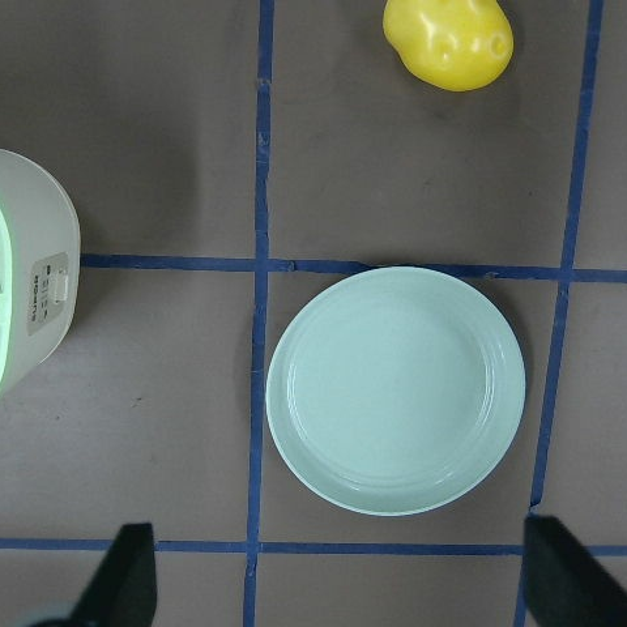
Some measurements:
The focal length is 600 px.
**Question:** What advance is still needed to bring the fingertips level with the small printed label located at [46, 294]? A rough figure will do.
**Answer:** roughly 21 cm

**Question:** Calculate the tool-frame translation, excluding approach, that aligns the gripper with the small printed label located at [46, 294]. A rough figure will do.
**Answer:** 16 cm left, 5 cm up

